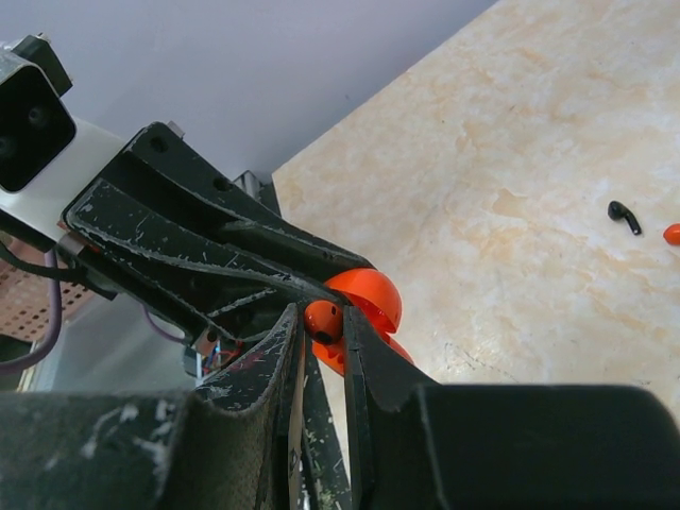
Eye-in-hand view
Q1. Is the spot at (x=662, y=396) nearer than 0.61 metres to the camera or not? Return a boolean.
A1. true

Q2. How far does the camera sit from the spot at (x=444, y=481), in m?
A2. Roughly 0.032 metres.

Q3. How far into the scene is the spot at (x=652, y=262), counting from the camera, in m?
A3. The spot at (x=652, y=262) sits about 0.305 metres away.

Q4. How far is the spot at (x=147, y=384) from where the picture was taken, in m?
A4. About 0.566 metres.

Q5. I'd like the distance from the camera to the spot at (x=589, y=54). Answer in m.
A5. About 0.443 metres from the camera.

